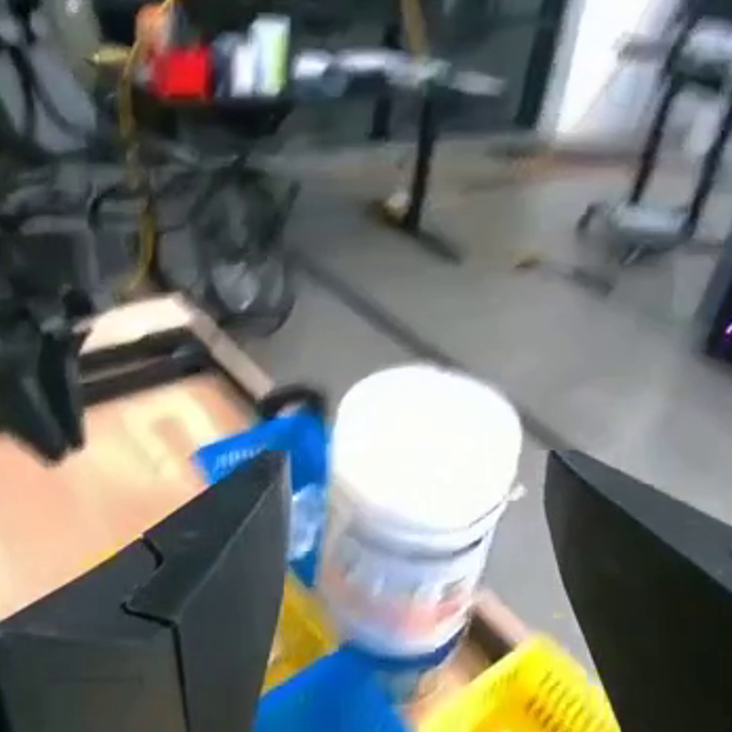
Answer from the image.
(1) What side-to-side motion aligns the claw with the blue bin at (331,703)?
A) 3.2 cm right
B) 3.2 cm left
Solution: B) 3.2 cm left
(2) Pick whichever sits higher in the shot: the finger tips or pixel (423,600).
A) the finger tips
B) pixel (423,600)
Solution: A) the finger tips
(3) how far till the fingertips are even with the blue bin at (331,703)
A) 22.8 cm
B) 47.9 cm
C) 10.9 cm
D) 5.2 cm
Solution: A) 22.8 cm
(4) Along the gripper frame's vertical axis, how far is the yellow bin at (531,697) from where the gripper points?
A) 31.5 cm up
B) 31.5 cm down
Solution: B) 31.5 cm down
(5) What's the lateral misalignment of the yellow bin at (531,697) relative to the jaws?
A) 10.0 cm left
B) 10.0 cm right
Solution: B) 10.0 cm right
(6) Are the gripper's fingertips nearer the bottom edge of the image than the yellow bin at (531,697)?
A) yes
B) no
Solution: B) no
